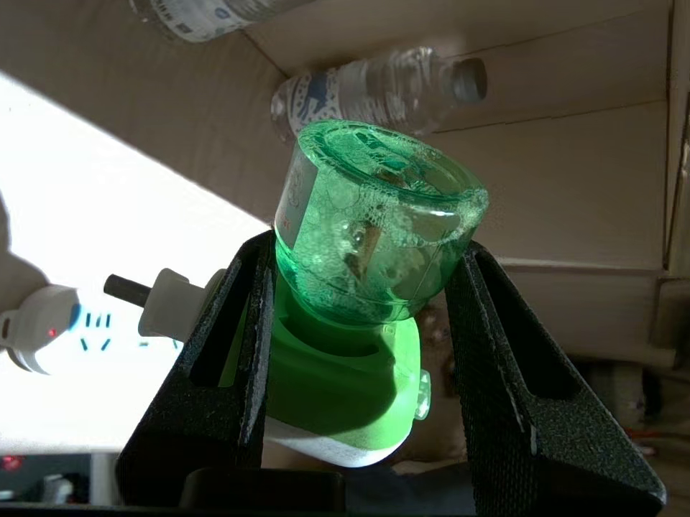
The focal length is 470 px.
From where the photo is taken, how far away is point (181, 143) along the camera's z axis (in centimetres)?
36.0

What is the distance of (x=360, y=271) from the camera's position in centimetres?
11.1

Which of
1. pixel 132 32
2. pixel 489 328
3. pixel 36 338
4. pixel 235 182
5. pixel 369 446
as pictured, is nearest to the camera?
pixel 489 328

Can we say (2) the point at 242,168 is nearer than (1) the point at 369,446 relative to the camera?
No

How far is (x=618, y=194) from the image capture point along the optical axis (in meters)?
0.327

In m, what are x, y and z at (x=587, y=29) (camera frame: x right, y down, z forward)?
(0.170, -0.162, 0.337)

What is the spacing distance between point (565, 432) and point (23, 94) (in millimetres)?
316

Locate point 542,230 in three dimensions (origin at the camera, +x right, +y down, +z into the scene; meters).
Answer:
(0.142, -0.020, 0.345)

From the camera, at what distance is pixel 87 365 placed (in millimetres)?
266

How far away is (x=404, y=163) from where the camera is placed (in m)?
0.117

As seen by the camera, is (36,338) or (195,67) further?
(195,67)

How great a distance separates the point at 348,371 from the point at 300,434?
0.021 m

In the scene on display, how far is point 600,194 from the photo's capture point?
0.333m

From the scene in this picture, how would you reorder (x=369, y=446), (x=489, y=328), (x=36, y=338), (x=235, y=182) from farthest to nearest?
(x=235, y=182), (x=36, y=338), (x=369, y=446), (x=489, y=328)

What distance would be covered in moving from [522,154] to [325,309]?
306 mm

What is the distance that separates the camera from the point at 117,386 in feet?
1.016

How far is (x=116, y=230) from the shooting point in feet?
1.025

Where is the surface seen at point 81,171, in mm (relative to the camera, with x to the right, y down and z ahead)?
(-170, -56, 293)

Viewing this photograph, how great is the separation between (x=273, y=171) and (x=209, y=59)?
11.7 centimetres

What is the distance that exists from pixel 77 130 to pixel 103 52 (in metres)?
0.058

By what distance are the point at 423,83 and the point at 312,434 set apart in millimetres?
301

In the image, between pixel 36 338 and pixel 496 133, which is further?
pixel 496 133

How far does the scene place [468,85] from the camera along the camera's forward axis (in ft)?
1.167
